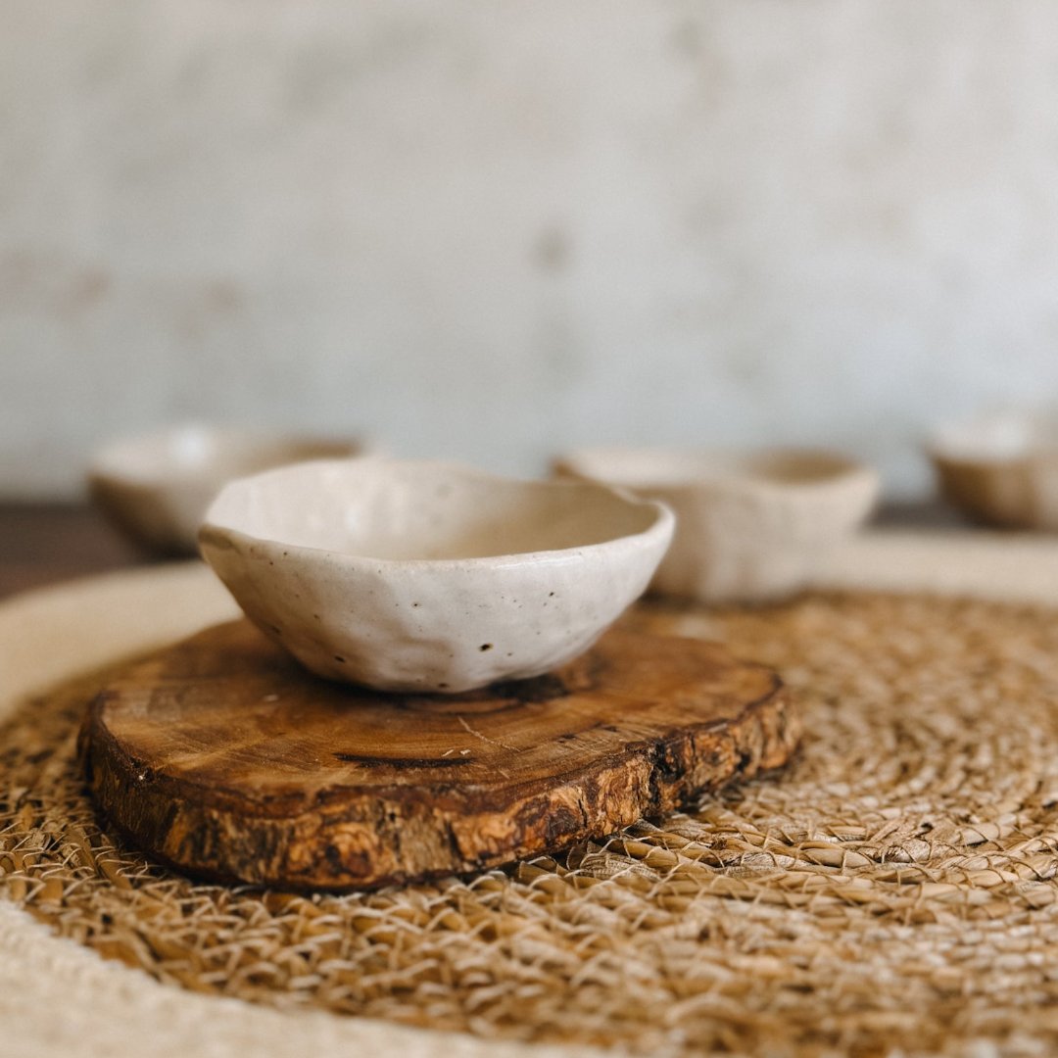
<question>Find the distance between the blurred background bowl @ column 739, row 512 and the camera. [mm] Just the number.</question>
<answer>565</answer>
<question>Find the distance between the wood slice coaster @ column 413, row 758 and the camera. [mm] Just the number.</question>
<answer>376</answer>
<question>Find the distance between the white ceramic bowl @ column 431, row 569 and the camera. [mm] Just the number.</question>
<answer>376</answer>
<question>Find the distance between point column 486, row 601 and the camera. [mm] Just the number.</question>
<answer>381</answer>
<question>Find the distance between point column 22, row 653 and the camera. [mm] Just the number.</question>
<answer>530</answer>
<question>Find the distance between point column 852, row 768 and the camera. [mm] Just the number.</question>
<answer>432</answer>
